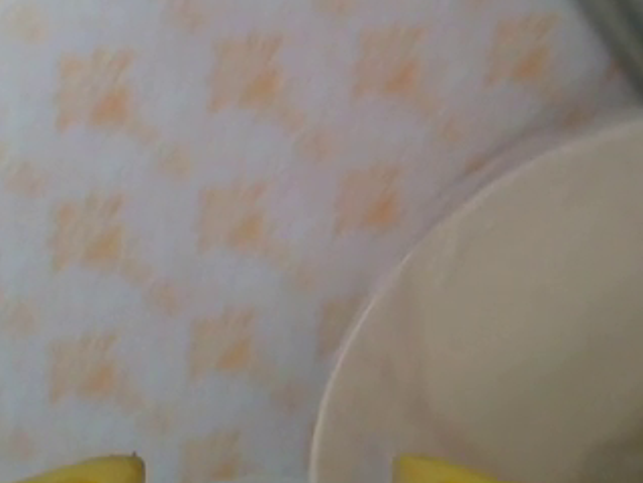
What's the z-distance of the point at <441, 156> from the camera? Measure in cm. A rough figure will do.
55 cm
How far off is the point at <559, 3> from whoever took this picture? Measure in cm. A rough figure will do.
53 cm
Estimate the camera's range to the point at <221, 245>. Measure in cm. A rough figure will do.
52 cm
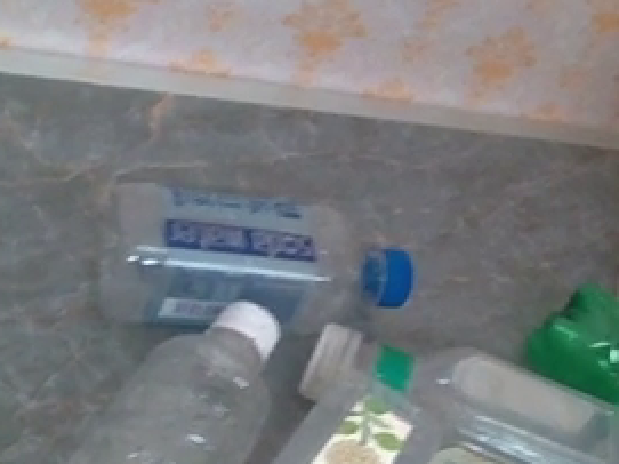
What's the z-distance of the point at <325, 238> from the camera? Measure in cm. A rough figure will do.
46 cm
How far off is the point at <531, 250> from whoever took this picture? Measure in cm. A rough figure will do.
60 cm
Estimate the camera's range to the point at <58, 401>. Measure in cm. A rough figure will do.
41 cm
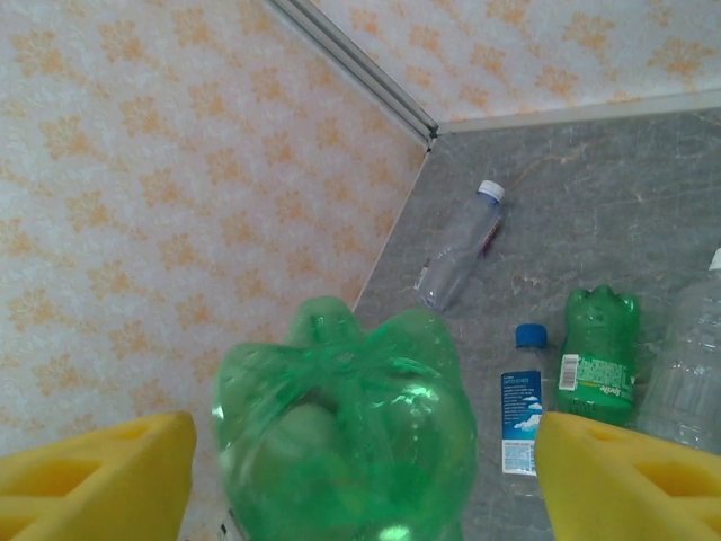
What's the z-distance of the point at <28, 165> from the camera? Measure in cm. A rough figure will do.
52 cm
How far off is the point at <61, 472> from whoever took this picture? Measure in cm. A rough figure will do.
7 cm
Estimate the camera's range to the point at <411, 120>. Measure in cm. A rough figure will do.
80 cm
